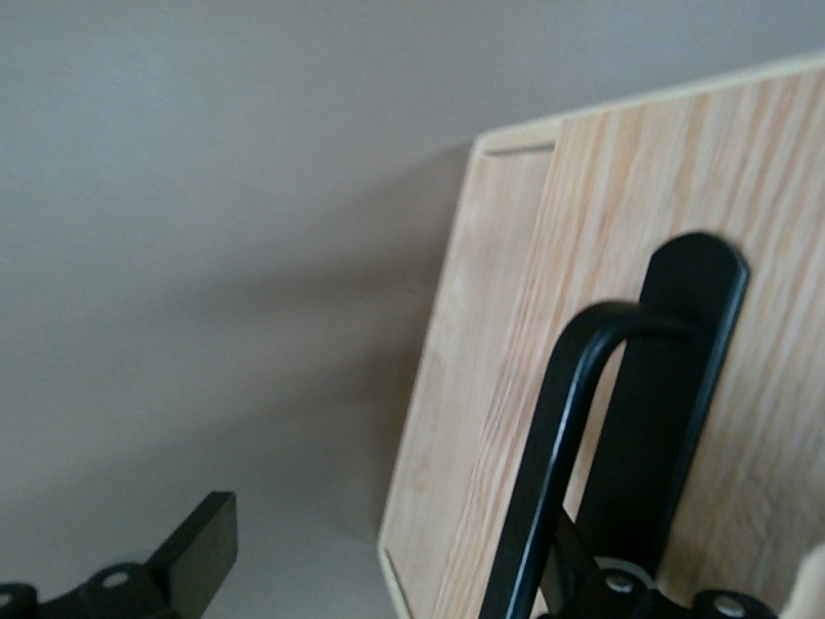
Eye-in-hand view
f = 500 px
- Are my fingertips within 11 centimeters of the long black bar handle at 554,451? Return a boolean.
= true
